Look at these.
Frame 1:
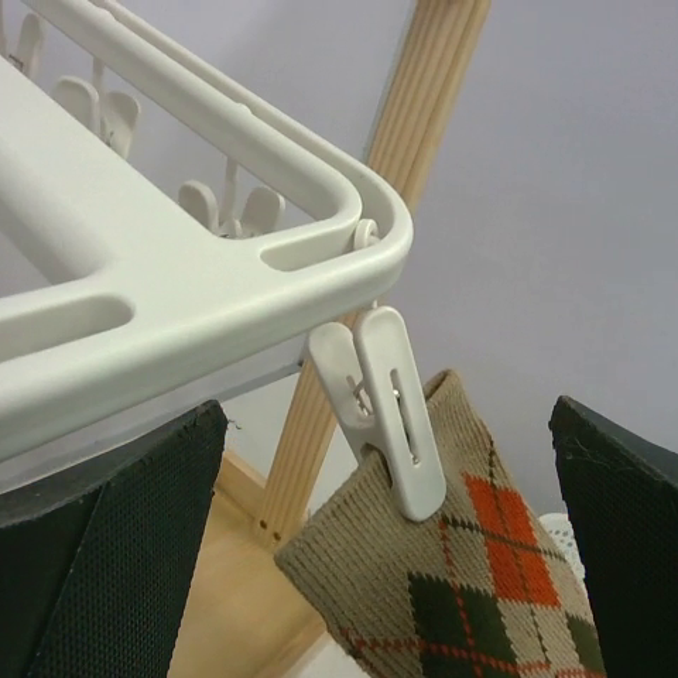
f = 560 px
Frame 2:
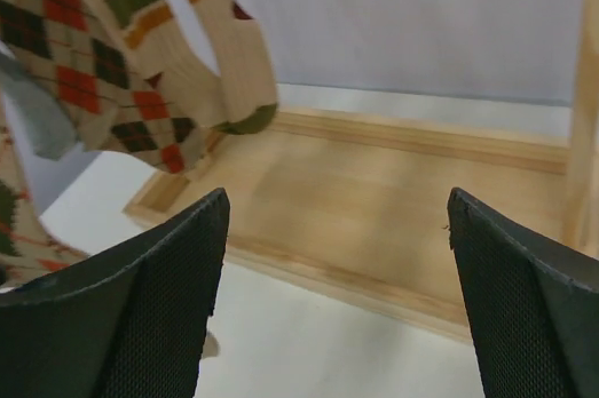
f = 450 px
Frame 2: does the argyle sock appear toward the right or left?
Left
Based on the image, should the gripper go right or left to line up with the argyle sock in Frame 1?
Right
